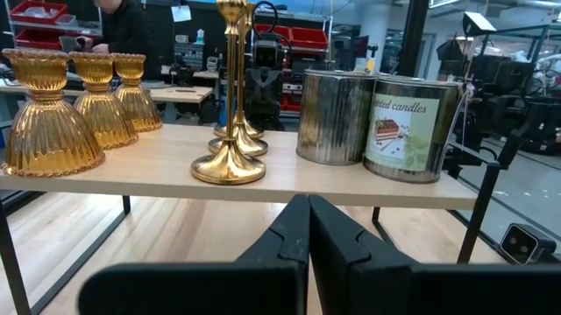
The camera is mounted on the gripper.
If you measured straight from the spot at pixel (x=540, y=185) to the spot at pixel (x=464, y=97) with a ruler, what would you get in m? Answer: My estimate is 3.48 m.
Does the spot at pixel (x=200, y=189) lie farther from the camera than the spot at pixel (x=540, y=185)? Yes or no? Answer: No
If I'm looking through this camera, how far away is the spot at pixel (x=505, y=189) in m? Answer: Maybe 2.57 m.
Is the spot at pixel (x=39, y=32) nearer to the point the photo was taken from than the spot at pixel (x=464, y=97)? Yes or no? Answer: No
Which is closest to the camera between the spot at pixel (x=535, y=16) and the spot at pixel (x=76, y=147)? Answer: I'd say the spot at pixel (x=76, y=147).
